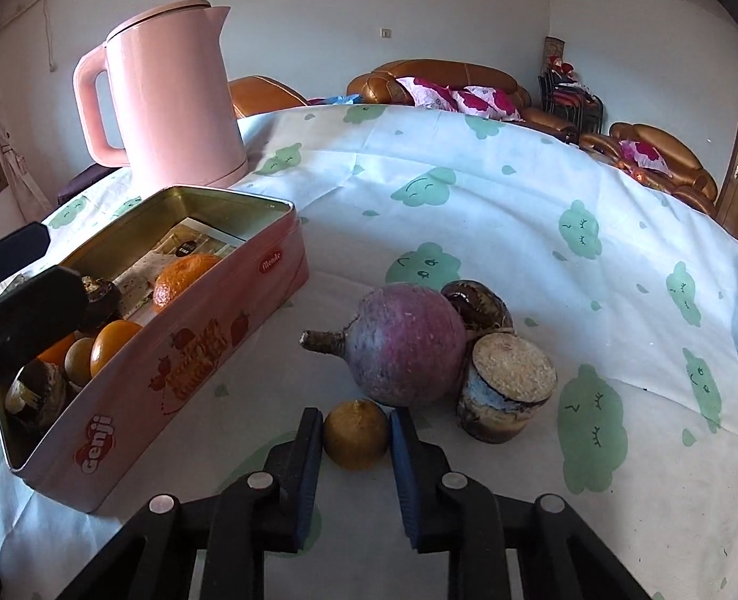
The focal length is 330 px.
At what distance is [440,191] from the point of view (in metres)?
0.276

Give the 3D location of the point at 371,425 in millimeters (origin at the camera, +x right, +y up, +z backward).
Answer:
(1, -42, -105)

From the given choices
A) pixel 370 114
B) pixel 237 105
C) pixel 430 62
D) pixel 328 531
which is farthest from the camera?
pixel 430 62

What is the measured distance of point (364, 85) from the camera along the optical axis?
6.849ft

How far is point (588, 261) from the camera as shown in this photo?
0.214 meters

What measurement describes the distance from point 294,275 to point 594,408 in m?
0.177

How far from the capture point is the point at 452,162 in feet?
0.956

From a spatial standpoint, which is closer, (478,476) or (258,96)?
(478,476)

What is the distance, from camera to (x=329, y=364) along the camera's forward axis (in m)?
0.152

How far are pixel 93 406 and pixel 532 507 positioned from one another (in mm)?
152

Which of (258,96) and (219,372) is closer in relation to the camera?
(219,372)

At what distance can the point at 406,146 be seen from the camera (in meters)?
0.307

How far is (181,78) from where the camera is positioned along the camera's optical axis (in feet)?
0.736

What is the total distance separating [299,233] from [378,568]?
0.540 ft

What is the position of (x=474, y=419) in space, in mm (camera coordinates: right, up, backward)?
(40, -44, -113)

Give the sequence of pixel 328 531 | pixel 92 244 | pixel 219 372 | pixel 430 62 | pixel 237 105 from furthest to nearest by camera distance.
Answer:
1. pixel 430 62
2. pixel 237 105
3. pixel 92 244
4. pixel 219 372
5. pixel 328 531

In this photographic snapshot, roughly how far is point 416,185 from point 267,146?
0.669ft

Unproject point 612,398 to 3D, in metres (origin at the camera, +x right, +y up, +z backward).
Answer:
(0.127, -0.047, -0.130)

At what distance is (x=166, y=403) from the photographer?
0.405ft

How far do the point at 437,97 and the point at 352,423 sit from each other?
239.7 cm

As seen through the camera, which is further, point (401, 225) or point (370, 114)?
point (370, 114)

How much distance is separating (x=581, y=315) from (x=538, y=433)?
9.0 cm

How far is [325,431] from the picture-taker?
0.106 meters
